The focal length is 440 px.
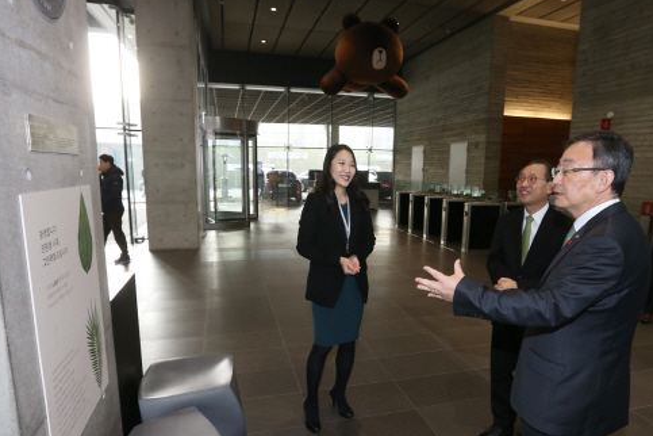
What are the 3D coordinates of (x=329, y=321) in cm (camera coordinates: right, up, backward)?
(2, -62, -258)

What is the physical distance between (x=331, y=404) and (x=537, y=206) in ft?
6.17

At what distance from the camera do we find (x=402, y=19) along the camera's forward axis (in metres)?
12.1

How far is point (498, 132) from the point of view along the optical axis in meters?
11.6

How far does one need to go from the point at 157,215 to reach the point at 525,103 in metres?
9.87

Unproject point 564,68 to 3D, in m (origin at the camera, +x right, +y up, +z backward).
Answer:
(6.66, 4.15, -12.08)

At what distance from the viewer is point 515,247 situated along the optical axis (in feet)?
8.26

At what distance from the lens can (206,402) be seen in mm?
2231

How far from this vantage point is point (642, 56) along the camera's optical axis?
283 inches

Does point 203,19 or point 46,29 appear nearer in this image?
point 46,29

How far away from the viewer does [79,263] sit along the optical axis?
1481 millimetres

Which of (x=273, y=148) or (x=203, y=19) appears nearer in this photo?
(x=203, y=19)

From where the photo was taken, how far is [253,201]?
14.1 m

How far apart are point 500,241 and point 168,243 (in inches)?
291

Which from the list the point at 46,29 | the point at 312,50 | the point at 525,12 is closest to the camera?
the point at 46,29

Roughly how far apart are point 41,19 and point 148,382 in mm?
1709

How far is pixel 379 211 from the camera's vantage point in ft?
56.1

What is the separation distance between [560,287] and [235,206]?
12.5m

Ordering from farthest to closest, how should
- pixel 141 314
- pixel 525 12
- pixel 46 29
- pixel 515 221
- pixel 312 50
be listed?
pixel 312 50, pixel 525 12, pixel 141 314, pixel 515 221, pixel 46 29

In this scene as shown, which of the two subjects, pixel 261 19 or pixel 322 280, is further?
pixel 261 19

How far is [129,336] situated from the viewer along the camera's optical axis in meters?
2.31

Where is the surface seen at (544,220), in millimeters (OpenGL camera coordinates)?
(1227, -14, -2394)

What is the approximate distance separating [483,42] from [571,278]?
39.3 ft
